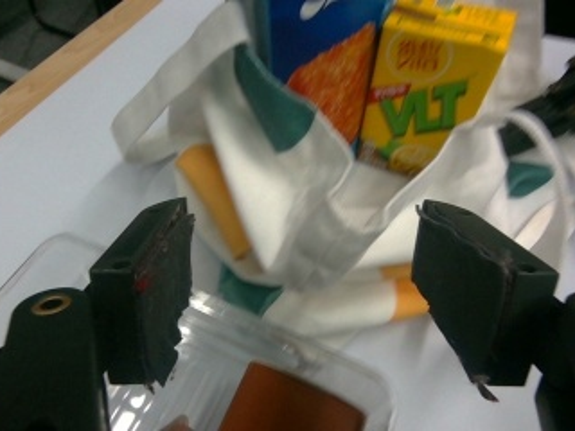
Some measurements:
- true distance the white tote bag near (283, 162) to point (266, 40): 2.1 inches.
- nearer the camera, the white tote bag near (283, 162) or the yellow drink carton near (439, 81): The white tote bag.
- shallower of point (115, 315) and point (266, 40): Point (115, 315).
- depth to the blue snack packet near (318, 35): 7.5 inches.
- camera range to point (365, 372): 8.1 inches.
